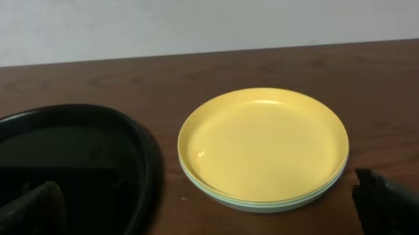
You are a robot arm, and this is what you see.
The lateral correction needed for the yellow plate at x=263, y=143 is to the right.
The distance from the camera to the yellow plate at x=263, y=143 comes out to 35.5 cm.
